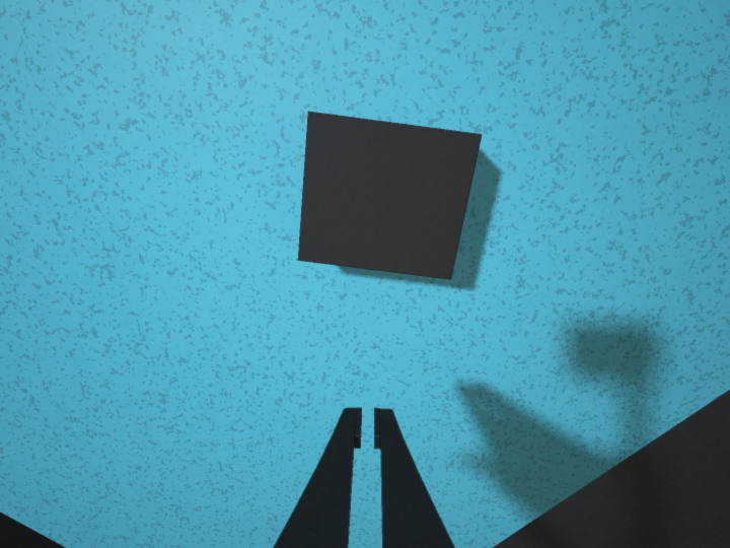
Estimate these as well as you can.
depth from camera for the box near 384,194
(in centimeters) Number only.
20.1

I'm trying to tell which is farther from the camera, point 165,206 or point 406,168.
point 165,206

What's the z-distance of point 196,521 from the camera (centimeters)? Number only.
34.4

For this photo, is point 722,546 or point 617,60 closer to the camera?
point 617,60

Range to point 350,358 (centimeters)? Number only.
28.5

